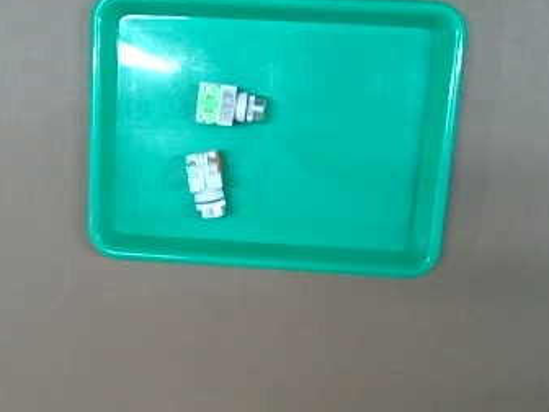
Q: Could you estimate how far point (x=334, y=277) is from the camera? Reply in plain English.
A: The camera depth at point (x=334, y=277) is 0.642 m.
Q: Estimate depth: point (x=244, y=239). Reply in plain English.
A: Looking through the camera, point (x=244, y=239) is about 0.632 m away.
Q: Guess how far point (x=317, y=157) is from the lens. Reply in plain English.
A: The camera sees point (x=317, y=157) at a depth of 0.621 m.
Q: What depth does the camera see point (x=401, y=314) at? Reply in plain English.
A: From the viewpoint of this photo, point (x=401, y=314) is 0.651 m away.
